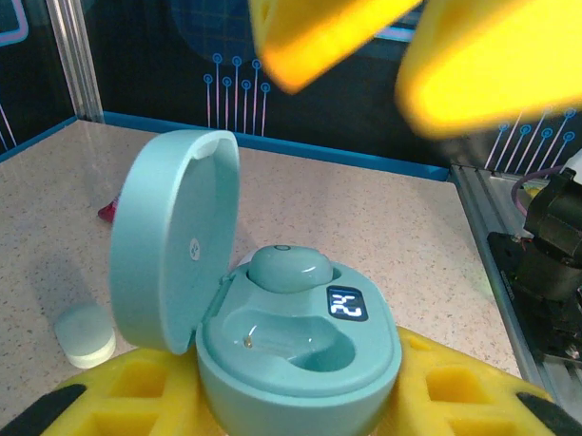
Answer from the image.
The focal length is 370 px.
Input: Estimate the real-world distance between the lid at pixel (176, 239) and point (207, 410). Report lengths in m. Just the number.
Output: 0.032
Input: The charging case at pixel (300, 352) further away than point (365, 173)?
Output: no
Input: Check if point (87, 98) is closer to camera than the lid at pixel (176, 239).
Output: no
Input: Point (357, 275) or point (515, 304), which one's closer?
Output: point (357, 275)
Input: Need to know if point (112, 61) is further from the camera than point (207, 410).
Output: yes
Input: Give the depth of point (244, 312) relative to the camera. Report lengths in m. Just the number.
Output: 0.073
Input: Work out how far the charging case at pixel (300, 352) is from point (357, 275). Report lengths in m. Just the number.
Output: 0.029
